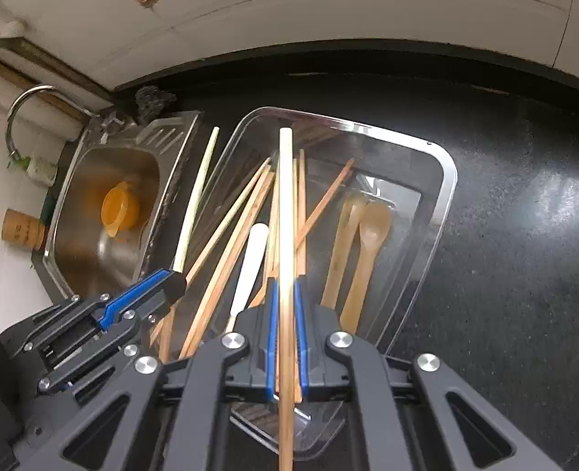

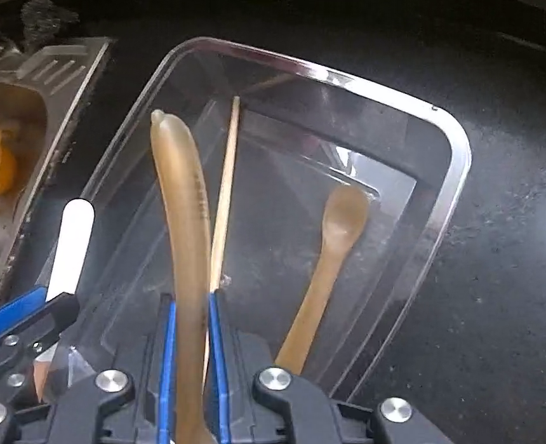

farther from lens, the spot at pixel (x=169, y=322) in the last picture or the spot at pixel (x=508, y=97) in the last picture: The spot at pixel (x=508, y=97) in the last picture
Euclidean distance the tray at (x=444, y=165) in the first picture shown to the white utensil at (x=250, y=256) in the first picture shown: 18.9 centimeters
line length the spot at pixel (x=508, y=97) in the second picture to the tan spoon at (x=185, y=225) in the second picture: 23.9 centimeters
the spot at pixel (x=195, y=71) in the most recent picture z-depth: 26.0 centimeters
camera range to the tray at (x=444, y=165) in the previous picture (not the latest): 17.8 centimeters
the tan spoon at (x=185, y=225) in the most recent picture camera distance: 11.4 centimeters
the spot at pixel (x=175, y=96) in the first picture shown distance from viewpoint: 40.1 centimeters
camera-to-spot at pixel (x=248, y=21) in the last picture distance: 30.1 centimeters
